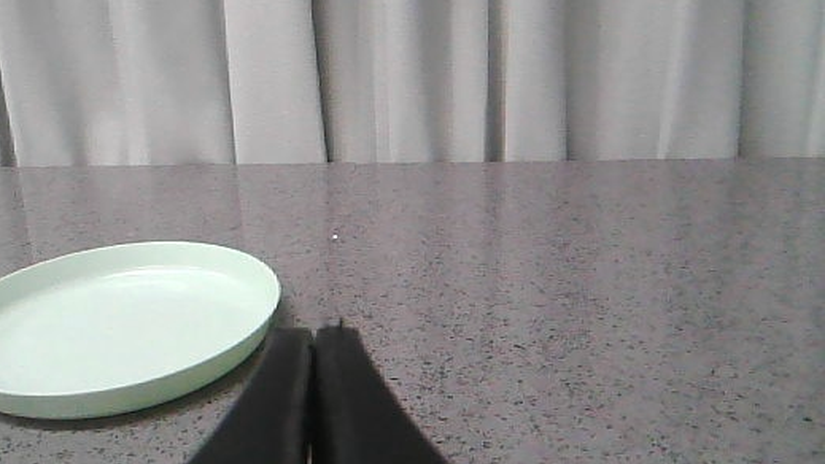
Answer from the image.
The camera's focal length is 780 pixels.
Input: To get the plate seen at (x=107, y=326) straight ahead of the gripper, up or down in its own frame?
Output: It's down in the gripper's frame.
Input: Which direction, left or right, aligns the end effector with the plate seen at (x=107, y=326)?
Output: Left, as far as I can tell.
